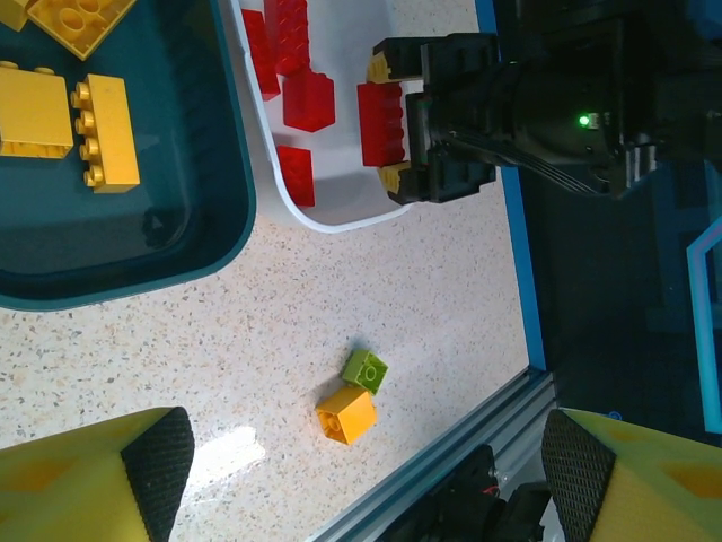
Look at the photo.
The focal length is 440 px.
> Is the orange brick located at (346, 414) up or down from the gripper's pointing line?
down
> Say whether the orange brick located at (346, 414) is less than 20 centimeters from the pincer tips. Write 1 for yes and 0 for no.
0
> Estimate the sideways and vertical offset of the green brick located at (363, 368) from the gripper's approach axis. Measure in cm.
0.3 centimeters left, then 19.3 centimeters down
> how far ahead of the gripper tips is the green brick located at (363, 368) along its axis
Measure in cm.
about 25.4 centimeters
